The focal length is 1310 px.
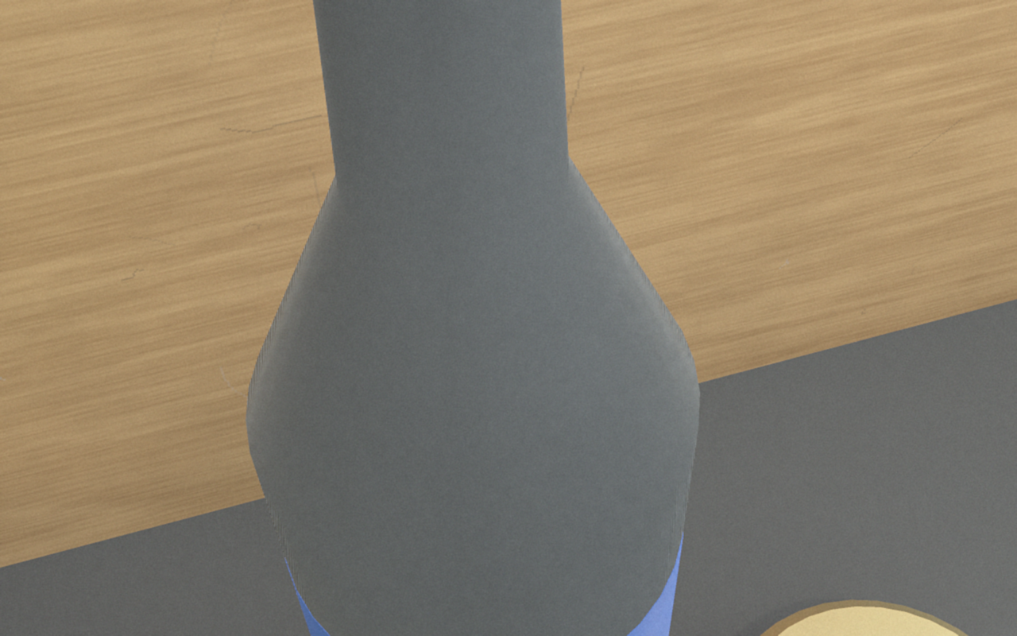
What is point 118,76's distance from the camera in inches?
11.30

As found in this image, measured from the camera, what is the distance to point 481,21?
0.472ft

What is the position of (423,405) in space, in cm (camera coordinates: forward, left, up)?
(18.2, 1.2, -1.2)

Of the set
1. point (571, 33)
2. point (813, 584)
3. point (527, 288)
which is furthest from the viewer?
point (813, 584)

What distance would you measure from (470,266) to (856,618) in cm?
22.6

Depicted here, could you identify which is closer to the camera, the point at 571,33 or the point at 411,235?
the point at 411,235

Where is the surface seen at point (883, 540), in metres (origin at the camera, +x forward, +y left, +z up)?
(0.409, -0.117, -0.069)

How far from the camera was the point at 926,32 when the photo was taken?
0.350 m

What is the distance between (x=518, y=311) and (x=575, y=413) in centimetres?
2.0

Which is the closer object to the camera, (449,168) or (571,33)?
(449,168)

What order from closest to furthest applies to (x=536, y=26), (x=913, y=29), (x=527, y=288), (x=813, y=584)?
1. (x=536, y=26)
2. (x=527, y=288)
3. (x=913, y=29)
4. (x=813, y=584)

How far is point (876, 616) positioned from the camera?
35.5 centimetres

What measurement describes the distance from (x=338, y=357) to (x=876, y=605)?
0.739ft

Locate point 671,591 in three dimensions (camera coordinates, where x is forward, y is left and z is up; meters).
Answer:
(0.246, -0.031, -0.051)

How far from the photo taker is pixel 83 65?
0.282 m

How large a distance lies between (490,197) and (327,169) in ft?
0.553

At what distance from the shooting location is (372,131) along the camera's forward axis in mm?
157

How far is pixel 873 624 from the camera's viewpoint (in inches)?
13.92

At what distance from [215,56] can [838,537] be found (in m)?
0.242

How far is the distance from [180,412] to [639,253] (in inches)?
5.57

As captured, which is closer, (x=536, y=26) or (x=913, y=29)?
(x=536, y=26)

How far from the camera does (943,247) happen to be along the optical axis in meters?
0.429

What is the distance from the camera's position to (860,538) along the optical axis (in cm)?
40.9
